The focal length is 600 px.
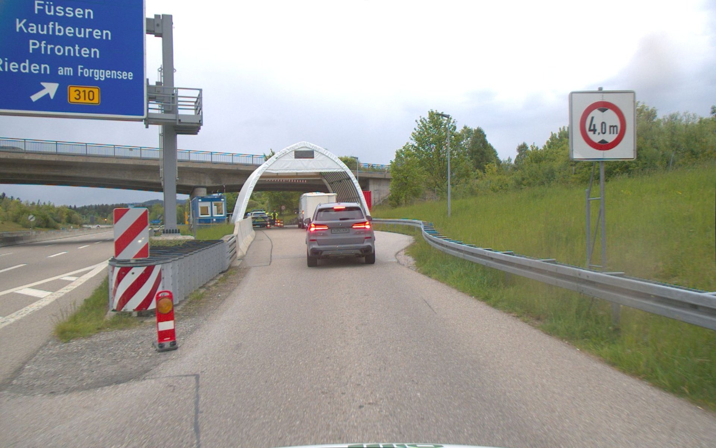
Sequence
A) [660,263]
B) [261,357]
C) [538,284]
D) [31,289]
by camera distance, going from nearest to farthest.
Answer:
[261,357]
[660,263]
[538,284]
[31,289]

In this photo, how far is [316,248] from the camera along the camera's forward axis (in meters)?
16.3

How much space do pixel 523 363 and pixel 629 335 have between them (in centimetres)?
116

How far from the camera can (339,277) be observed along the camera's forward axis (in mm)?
14768

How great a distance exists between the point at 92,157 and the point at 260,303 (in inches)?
2101

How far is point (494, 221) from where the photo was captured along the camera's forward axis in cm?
2306

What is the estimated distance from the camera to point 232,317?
31.8 feet

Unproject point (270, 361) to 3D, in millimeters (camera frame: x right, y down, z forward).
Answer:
(-1038, 1500, 6695)

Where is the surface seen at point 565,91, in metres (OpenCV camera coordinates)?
(3.04, -1.85, 9.09)

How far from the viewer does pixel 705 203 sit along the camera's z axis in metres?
12.2

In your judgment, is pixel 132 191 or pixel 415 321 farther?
pixel 132 191

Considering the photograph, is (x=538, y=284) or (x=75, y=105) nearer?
(x=538, y=284)

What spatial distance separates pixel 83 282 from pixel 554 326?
542 inches

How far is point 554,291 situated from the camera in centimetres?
882

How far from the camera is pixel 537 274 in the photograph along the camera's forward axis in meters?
9.29

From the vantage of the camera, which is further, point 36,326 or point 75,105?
point 75,105

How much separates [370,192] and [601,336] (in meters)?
73.0

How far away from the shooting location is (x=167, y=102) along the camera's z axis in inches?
934

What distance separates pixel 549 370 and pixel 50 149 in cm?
5611

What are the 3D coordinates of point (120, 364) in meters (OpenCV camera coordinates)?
(-2.84, 1.60, 7.03)

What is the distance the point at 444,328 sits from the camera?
8065 millimetres

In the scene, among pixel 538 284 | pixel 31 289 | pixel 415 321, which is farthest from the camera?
pixel 31 289

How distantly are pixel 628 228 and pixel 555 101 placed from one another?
4.34 metres
